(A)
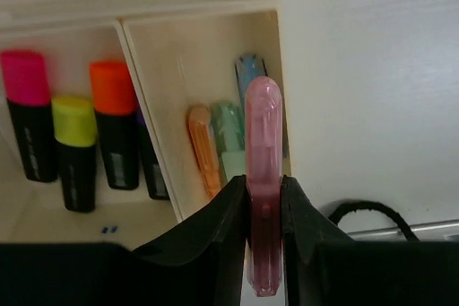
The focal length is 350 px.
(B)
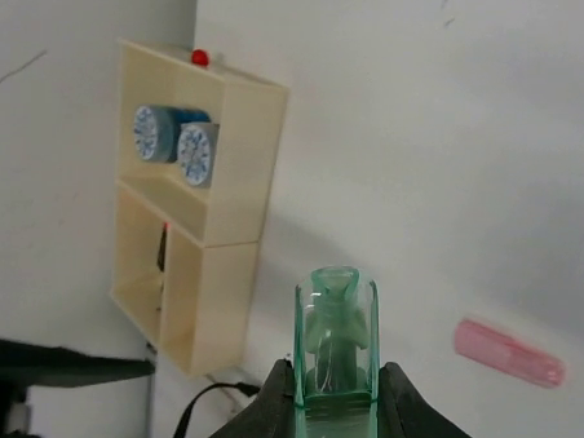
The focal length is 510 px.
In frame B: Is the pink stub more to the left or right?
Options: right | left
right

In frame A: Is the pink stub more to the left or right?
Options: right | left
left

